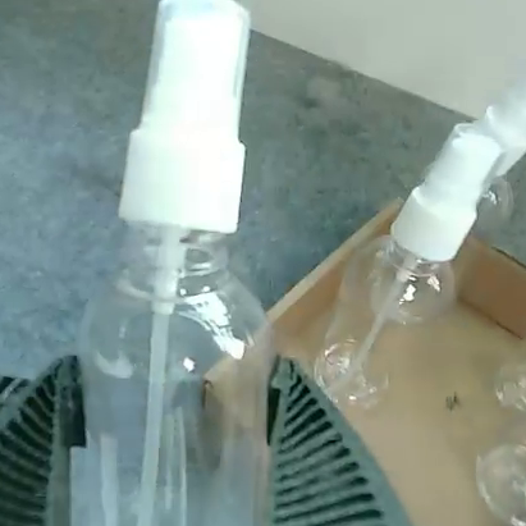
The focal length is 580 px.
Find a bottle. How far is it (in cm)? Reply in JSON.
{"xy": [399, 279], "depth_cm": 21.3}
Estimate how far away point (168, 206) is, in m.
0.10
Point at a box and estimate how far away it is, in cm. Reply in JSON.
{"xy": [425, 437], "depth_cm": 27.0}
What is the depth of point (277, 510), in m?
0.08
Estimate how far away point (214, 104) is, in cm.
9.7
